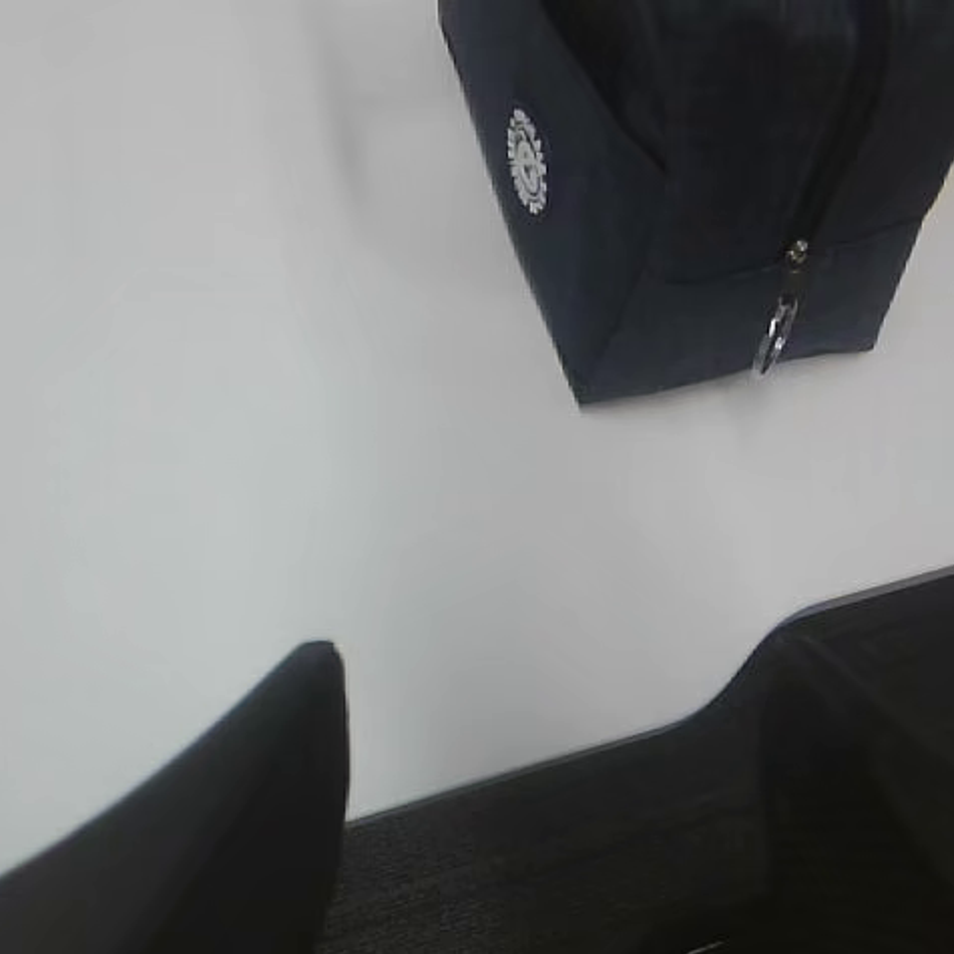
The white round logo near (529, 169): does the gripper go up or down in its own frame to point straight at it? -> Move the gripper up.
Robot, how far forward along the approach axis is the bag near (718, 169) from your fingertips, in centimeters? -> Close to 15.8 centimeters.
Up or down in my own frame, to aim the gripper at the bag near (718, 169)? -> You'd move up.
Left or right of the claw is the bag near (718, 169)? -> Looks like right.
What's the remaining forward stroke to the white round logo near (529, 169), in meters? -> Estimated 0.243 meters.
